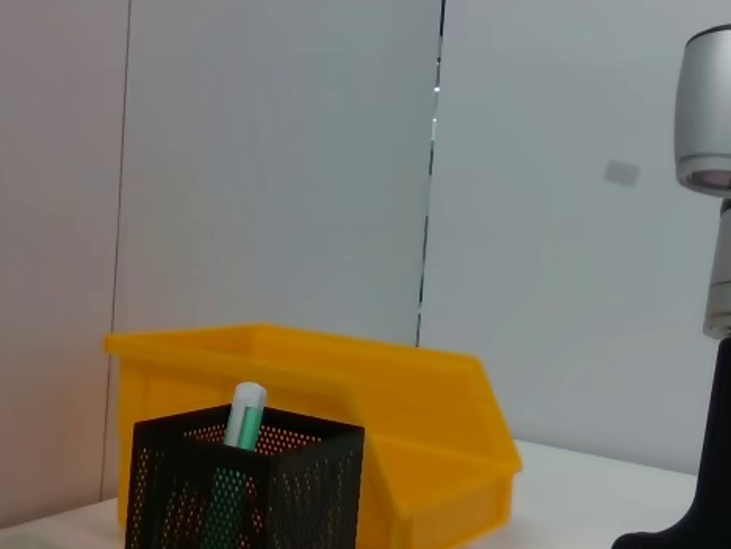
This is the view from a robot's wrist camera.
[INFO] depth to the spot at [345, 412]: 19 inches
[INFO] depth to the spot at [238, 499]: 15 inches
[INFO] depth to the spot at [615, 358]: 35 inches
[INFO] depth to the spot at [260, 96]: 30 inches
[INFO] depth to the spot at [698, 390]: 34 inches
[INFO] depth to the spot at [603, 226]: 35 inches
